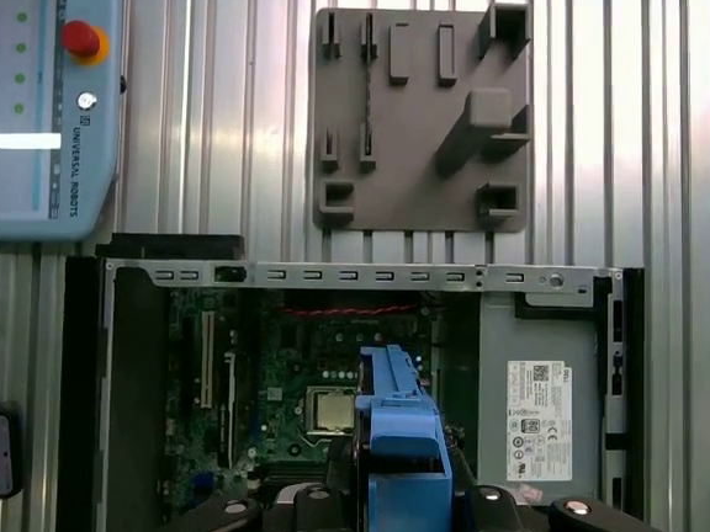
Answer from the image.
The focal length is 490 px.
Question: Looking at this photo, what's the depth of pixel [576, 26]?
A. 48 centimetres
B. 202 centimetres
C. 99 centimetres
Answer: A

Question: If I'm looking through this camera, how far away is pixel [529, 282]?
A. 49 centimetres
B. 19 centimetres
C. 30 centimetres
Answer: C

Question: Next, the distance between pixel [529, 282] and pixel [697, 377].
A. 16 centimetres
B. 30 centimetres
C. 102 centimetres
D. 55 centimetres
Answer: B

